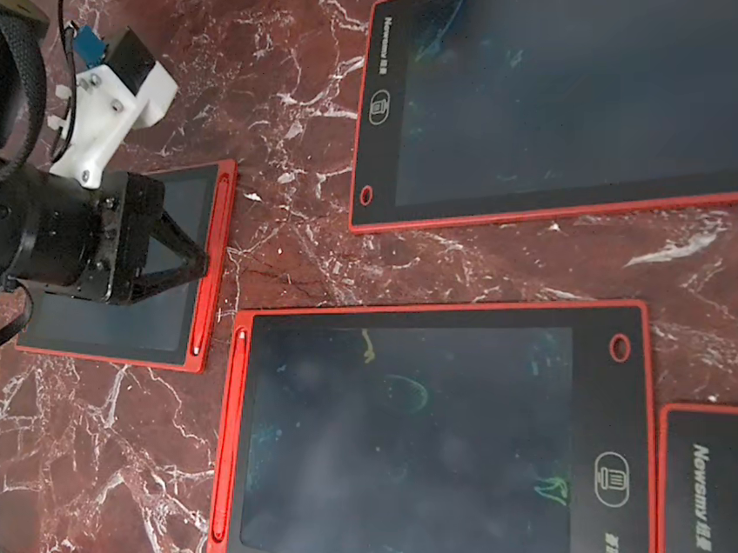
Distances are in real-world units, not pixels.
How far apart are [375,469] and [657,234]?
6.47 inches

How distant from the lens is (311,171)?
15.07 inches

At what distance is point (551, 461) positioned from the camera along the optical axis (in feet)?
0.916

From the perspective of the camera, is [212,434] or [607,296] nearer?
[607,296]

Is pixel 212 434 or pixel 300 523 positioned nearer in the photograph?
pixel 300 523

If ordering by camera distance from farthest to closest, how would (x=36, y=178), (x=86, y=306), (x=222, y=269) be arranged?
(x=86, y=306), (x=222, y=269), (x=36, y=178)

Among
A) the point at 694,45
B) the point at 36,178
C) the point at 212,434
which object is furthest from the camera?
the point at 212,434

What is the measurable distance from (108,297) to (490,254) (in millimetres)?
198

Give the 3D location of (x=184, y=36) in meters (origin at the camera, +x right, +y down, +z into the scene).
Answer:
(-0.154, -0.184, 0.472)

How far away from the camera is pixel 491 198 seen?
1.066 feet

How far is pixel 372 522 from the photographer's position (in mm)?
302

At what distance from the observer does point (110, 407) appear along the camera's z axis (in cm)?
40.4

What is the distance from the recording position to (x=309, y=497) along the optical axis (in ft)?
1.046

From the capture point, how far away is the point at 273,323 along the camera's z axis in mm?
360

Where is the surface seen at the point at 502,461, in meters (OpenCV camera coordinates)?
(0.058, 0.081, 0.287)

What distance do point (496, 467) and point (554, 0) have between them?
22.6 cm

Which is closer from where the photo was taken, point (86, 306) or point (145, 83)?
point (145, 83)

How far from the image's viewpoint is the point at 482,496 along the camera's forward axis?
11.25 inches

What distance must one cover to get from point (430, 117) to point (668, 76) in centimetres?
11.0

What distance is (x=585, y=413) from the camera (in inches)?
11.03

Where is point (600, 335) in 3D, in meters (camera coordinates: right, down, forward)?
(0.098, 0.026, 0.288)

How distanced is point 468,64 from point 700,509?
0.748 ft

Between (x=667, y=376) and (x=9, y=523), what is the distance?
460mm
